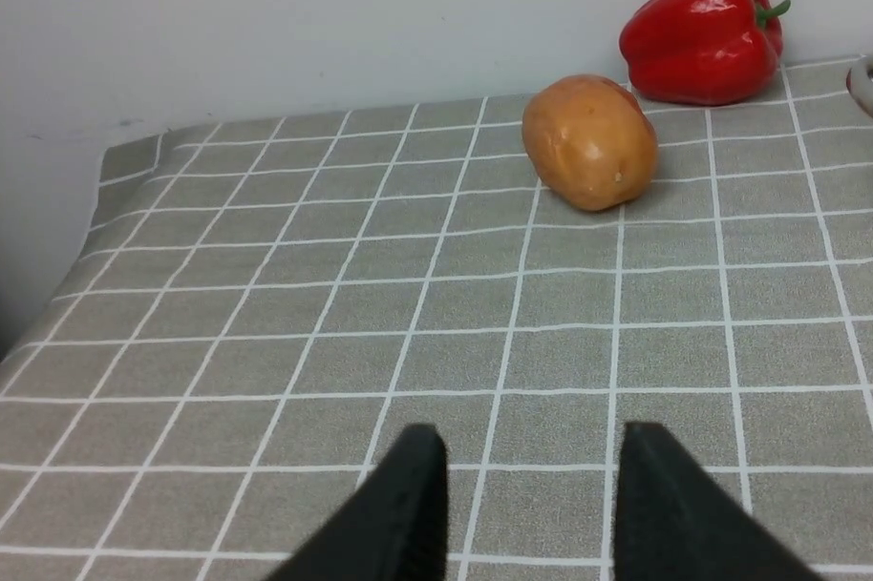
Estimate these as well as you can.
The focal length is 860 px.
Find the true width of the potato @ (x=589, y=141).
Around 6.0 cm across.
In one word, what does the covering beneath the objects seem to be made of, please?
Fabric
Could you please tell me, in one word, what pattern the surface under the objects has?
Grid
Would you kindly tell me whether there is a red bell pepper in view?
Yes, near the back.
